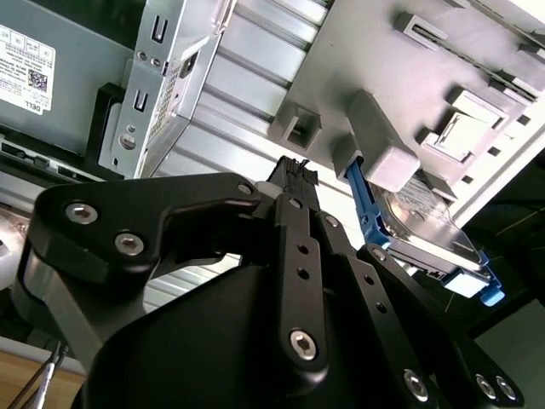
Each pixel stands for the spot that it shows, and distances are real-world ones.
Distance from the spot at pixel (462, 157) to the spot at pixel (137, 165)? 320 mm
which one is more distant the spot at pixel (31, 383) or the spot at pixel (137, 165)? the spot at pixel (31, 383)
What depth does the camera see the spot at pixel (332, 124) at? 351 mm
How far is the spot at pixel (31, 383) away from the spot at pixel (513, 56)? 794 mm
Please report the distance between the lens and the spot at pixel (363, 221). 264 mm
